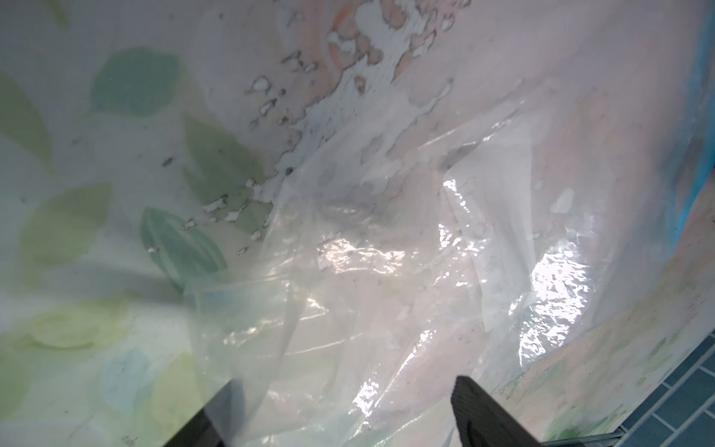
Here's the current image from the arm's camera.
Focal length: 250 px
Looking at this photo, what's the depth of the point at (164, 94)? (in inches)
around 3.1 inches
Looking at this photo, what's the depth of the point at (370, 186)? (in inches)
around 4.5 inches
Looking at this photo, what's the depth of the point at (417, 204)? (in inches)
around 5.0 inches
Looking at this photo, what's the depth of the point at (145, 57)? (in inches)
around 2.9 inches
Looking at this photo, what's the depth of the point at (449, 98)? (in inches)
around 4.3 inches
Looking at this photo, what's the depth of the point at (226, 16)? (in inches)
around 3.0 inches
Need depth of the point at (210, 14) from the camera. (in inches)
around 2.9 inches
